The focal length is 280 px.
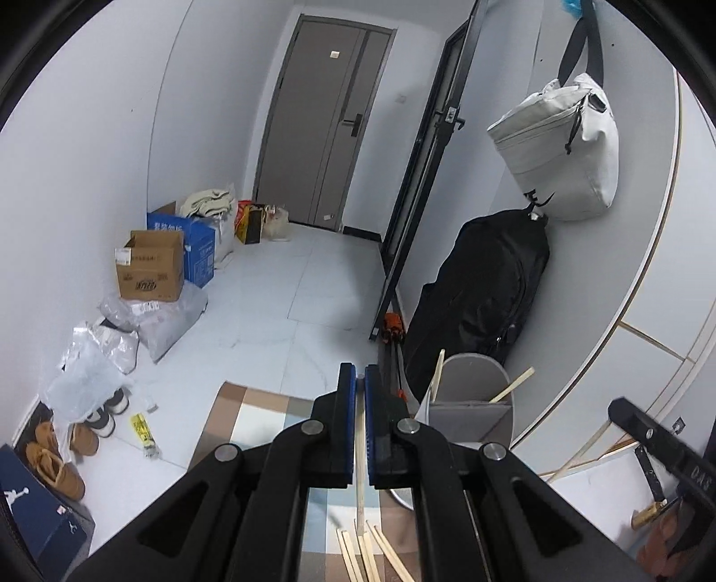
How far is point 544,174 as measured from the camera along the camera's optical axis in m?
0.314

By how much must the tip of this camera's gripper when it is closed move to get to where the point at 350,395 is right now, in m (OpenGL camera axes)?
(-0.002, 0.003, 0.036)

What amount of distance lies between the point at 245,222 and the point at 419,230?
3.573ft

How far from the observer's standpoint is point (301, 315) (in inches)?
48.25

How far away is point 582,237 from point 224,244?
1.481 metres

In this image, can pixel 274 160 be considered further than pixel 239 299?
Yes

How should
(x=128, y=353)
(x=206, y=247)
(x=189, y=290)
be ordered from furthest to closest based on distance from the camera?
1. (x=206, y=247)
2. (x=189, y=290)
3. (x=128, y=353)

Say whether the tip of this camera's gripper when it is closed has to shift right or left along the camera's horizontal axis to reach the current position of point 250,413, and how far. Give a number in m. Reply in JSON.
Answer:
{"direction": "left", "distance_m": 0.139}

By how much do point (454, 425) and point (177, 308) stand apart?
3.183 ft

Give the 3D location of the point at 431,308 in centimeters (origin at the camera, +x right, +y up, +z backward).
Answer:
(17.2, -0.6, -62.1)

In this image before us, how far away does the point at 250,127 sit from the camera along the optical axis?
5.675 ft

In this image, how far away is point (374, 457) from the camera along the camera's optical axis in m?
0.069

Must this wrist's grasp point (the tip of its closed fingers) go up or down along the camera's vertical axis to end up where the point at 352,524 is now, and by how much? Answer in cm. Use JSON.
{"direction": "down", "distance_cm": 20.4}

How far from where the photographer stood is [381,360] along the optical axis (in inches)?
42.49

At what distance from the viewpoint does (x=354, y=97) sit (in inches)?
69.02

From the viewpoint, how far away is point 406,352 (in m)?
0.689

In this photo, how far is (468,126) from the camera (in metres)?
0.887

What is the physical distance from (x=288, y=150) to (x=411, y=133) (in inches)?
40.48

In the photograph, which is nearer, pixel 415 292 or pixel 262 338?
pixel 262 338

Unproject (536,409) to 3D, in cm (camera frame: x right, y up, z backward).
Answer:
(32.8, -19.1, -40.1)

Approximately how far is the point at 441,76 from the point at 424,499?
223.9 centimetres

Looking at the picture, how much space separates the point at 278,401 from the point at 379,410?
0.305 meters

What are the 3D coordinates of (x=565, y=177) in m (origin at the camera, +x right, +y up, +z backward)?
(0.317, 0.194, -0.295)

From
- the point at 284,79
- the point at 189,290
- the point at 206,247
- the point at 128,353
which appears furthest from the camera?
the point at 284,79

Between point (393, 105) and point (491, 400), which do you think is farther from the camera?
point (393, 105)

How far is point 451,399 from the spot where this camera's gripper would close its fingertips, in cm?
18.7

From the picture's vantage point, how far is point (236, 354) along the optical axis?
3.005 ft
